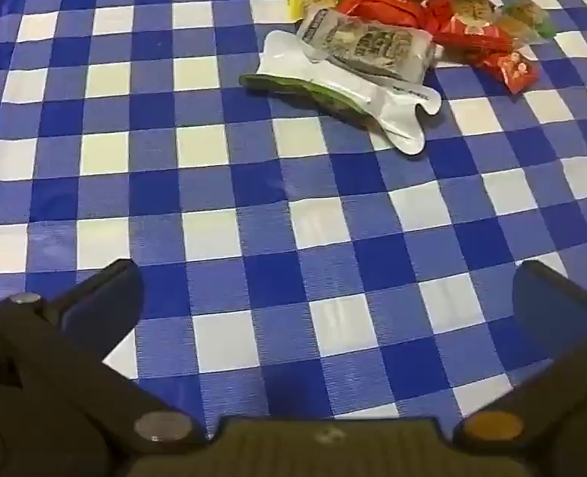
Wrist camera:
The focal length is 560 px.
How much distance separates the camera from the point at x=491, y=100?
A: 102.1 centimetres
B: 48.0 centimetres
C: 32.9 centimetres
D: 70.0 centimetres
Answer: C
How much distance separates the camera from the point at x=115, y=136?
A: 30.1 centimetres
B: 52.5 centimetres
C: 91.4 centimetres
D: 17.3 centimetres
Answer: A
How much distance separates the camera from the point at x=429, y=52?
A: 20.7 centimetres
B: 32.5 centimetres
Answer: B
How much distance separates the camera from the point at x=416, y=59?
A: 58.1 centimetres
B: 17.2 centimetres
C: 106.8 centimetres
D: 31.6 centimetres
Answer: D
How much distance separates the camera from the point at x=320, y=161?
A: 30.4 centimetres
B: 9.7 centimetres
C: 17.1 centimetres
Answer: A
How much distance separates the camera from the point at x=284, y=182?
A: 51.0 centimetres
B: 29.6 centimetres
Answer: B
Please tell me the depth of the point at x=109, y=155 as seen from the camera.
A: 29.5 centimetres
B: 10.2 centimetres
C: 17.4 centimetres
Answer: A
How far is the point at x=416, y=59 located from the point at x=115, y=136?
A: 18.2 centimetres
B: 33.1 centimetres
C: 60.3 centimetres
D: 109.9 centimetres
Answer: A
